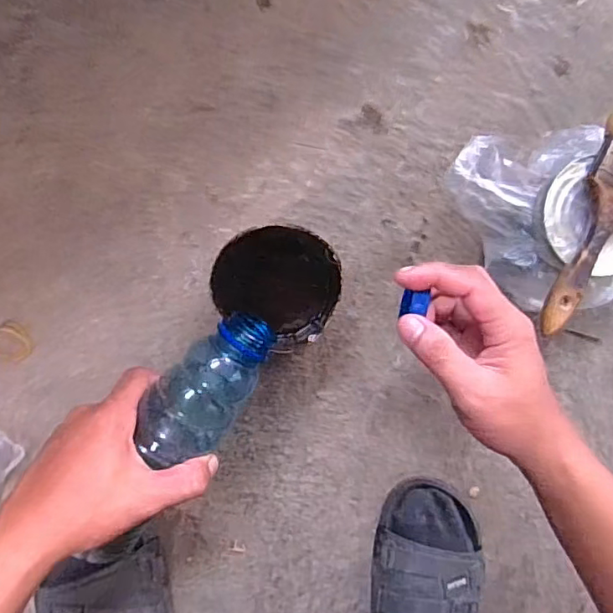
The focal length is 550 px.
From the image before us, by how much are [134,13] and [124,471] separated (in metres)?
0.419

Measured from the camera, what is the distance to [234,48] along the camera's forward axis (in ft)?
1.789

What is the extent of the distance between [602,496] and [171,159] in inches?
18.03

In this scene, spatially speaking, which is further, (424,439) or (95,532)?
(424,439)

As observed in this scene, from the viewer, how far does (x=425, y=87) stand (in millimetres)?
557

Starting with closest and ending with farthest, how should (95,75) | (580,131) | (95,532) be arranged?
(95,532) < (580,131) < (95,75)

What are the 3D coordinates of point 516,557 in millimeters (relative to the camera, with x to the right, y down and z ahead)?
(229, 273, 579)

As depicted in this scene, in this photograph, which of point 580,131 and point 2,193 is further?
point 2,193

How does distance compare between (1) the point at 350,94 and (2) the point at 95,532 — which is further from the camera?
(1) the point at 350,94

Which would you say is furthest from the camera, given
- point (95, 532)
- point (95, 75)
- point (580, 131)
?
point (95, 75)

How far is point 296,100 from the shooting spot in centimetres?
55.1

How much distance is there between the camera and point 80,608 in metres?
0.492

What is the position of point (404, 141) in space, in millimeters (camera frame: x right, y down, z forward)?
(100, -165, 556)

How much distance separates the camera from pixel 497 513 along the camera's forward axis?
0.576 meters

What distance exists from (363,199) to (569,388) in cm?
30.0

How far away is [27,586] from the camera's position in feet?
1.096

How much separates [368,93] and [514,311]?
1.023 feet

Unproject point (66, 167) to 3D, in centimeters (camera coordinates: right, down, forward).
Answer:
(-22.4, -13.0, 54.6)

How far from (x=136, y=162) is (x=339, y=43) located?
22.8cm

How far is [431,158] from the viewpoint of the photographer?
0.558m

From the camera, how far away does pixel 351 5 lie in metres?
0.550

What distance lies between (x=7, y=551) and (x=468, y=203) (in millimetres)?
424

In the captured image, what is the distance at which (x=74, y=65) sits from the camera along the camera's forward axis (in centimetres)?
54.0
